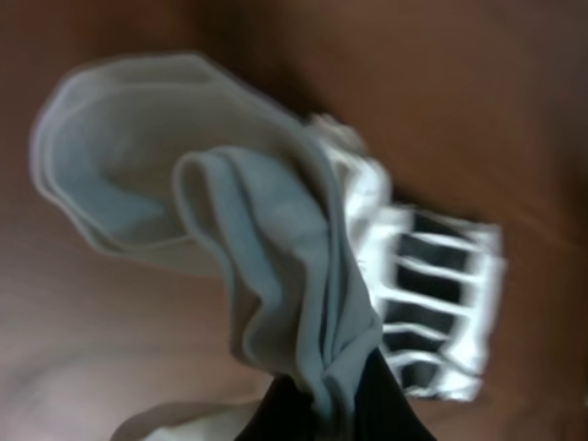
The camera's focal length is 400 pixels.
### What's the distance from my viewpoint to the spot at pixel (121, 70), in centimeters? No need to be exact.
25 cm

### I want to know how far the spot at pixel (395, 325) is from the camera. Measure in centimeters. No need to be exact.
31 cm

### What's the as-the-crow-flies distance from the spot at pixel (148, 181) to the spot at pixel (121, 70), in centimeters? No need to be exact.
7 cm

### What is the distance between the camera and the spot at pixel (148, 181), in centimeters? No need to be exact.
25 cm

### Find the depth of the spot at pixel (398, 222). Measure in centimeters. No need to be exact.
31 cm

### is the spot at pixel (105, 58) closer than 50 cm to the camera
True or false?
true

